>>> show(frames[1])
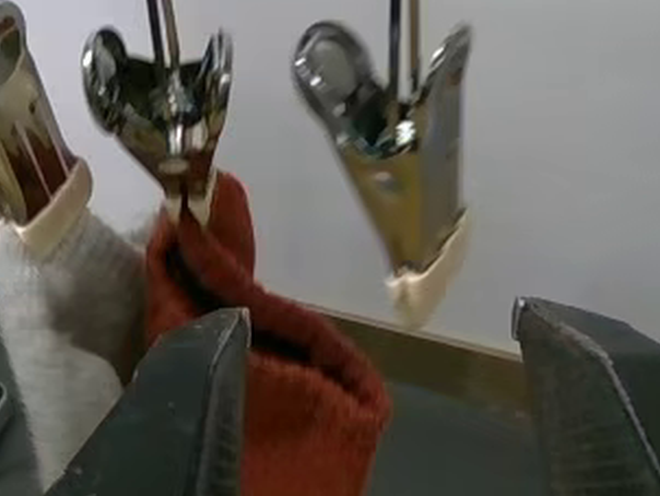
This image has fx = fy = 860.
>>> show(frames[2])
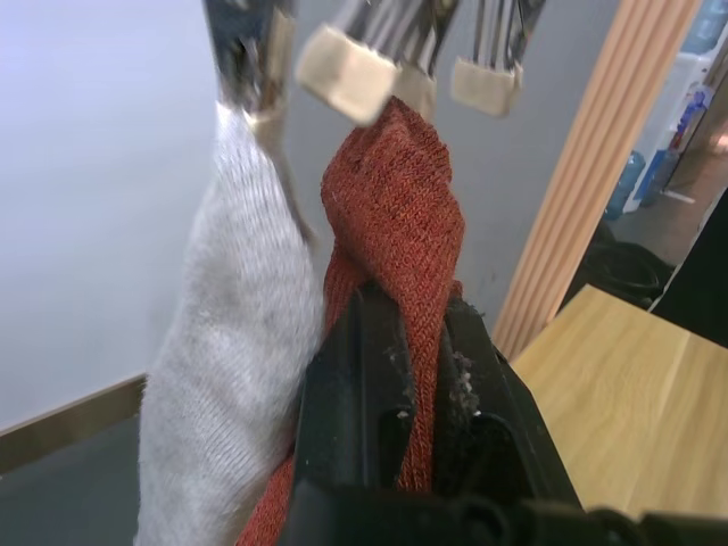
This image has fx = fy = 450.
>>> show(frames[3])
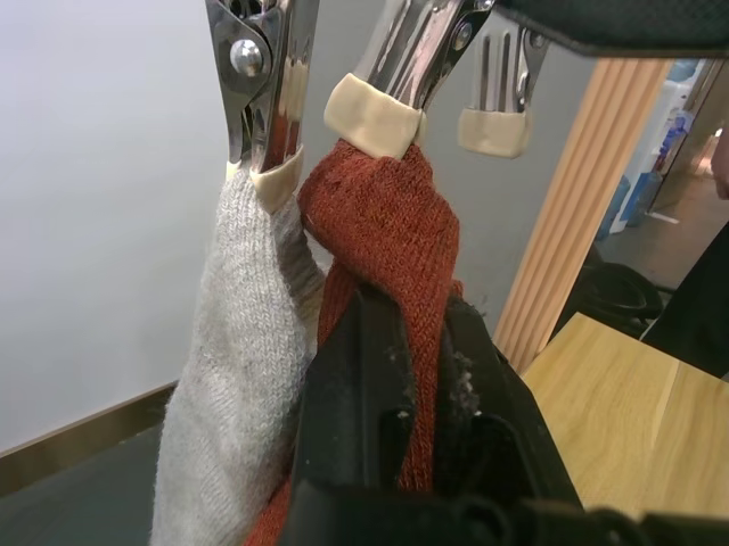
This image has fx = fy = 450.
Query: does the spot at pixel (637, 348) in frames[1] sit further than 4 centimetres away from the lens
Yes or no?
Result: yes
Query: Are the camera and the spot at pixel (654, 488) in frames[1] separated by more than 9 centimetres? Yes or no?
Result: no
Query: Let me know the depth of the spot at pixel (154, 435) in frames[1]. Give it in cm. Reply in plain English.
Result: That's 7.2 centimetres.
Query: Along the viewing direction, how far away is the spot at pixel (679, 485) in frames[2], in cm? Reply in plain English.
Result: Roughly 29.7 centimetres from the viewpoint.
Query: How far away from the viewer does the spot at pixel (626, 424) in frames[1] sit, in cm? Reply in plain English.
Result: Around 7.3 centimetres.
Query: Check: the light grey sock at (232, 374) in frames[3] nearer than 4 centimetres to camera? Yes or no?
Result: no
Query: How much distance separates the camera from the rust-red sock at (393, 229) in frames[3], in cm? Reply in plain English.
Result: That's 7.9 centimetres.
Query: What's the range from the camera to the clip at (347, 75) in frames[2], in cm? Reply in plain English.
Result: Maybe 7.7 centimetres.
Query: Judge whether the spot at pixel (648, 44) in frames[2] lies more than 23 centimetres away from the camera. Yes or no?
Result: yes
